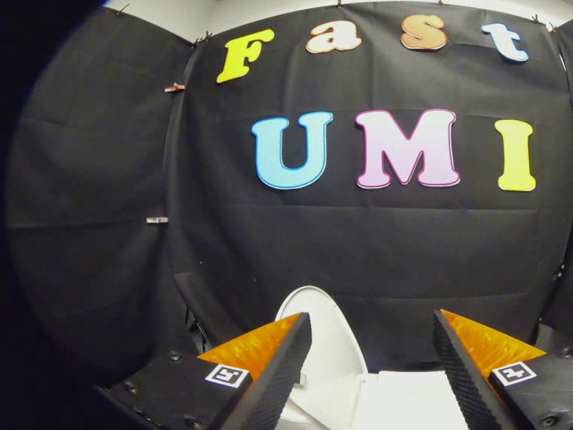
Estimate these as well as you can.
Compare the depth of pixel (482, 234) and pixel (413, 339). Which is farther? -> Pixel (413, 339)
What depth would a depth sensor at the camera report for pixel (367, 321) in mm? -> 888 mm
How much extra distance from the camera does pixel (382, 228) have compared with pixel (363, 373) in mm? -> 228 mm
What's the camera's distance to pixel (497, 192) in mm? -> 648 mm
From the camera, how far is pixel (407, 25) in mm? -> 707 mm
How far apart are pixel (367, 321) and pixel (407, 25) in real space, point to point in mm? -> 1459 mm
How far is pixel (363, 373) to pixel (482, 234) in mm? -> 683 mm
